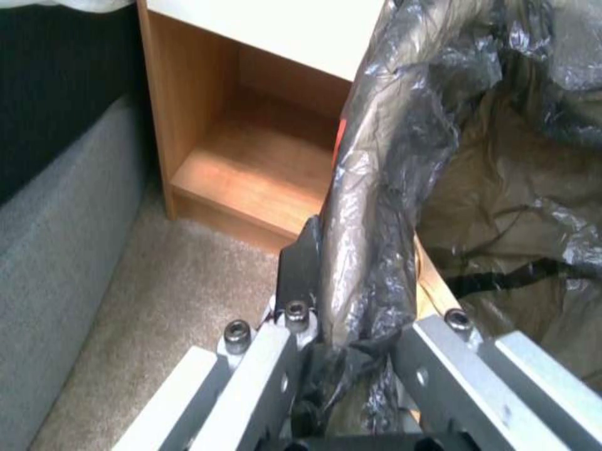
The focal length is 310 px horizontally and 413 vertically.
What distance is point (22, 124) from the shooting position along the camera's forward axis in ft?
0.852

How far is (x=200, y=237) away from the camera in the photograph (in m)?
0.516

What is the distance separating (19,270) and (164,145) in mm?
213

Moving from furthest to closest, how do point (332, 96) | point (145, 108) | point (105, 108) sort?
point (332, 96) → point (145, 108) → point (105, 108)

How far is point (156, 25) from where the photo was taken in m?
0.354

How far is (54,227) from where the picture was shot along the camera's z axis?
0.304 metres

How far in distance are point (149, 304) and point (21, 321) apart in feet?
0.529

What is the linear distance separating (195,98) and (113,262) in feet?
0.723

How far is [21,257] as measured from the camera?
0.273 meters

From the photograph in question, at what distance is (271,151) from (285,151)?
0.080 ft

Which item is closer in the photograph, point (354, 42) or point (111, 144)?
point (354, 42)

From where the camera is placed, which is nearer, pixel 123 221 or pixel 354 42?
pixel 354 42

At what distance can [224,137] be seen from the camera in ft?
1.829

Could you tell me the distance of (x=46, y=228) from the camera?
0.295 m

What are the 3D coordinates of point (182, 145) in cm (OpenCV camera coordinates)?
(-18.4, -10.0, 48.9)

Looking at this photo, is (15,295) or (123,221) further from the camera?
(123,221)

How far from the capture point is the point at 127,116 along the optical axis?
403mm

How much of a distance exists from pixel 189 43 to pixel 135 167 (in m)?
0.155

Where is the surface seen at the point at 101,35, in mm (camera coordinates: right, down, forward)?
(-205, -151, 318)

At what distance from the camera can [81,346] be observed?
386mm

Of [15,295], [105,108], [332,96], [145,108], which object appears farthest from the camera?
[332,96]

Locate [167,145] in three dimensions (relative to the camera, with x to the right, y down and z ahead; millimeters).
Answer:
(-192, -91, 450)

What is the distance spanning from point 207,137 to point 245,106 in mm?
107
